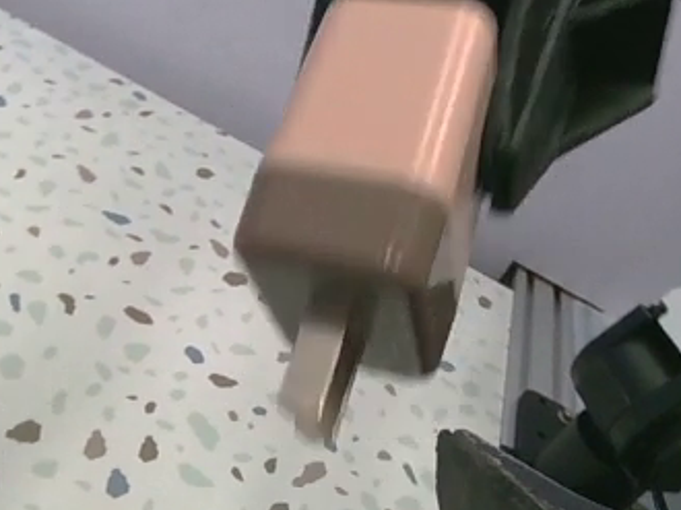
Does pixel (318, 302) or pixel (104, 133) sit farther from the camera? pixel (104, 133)
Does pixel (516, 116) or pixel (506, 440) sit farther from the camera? pixel (506, 440)
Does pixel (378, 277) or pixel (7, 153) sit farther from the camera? pixel (7, 153)
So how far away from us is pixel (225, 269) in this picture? 60.6 cm
